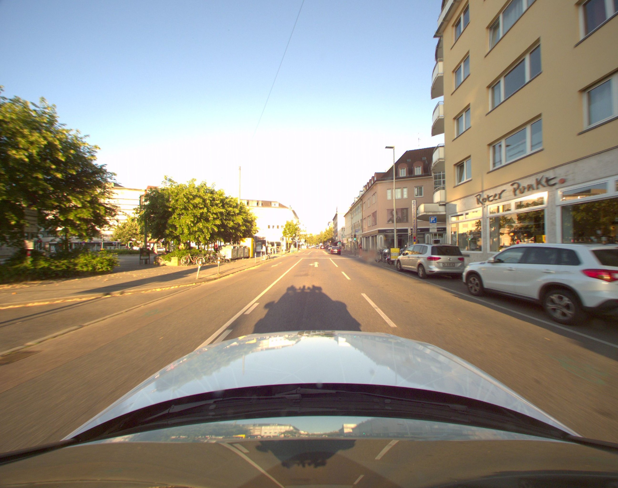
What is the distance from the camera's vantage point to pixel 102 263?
39.6ft

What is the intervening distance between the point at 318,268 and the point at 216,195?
12670mm

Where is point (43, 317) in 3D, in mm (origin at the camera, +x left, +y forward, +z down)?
(6273, 5376, 1706)

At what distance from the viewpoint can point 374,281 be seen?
953 cm

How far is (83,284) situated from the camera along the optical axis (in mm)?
9056

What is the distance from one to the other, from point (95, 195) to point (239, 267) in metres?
8.60

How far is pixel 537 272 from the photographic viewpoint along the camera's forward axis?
512 cm

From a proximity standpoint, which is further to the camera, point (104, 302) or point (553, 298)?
point (104, 302)

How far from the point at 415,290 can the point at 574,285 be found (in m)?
3.76

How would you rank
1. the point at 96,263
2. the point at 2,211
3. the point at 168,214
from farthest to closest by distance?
the point at 168,214 > the point at 96,263 > the point at 2,211

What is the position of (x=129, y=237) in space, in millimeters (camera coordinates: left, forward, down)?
(29941, 37610, -756)

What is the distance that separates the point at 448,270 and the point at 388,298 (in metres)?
5.00

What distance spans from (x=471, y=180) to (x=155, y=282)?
17532 mm

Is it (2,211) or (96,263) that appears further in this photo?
(96,263)

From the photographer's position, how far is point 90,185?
12.4m

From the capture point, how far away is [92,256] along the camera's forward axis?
12210 millimetres

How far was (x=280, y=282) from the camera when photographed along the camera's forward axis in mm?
9282

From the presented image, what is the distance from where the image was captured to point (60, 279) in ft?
34.2

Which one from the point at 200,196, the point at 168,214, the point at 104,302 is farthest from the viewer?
the point at 200,196

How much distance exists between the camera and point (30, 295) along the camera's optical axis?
707 cm

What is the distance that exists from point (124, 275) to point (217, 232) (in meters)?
10.8

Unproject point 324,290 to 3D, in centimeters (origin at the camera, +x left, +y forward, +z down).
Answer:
(-36, 753, 153)

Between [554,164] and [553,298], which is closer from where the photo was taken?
[553,298]
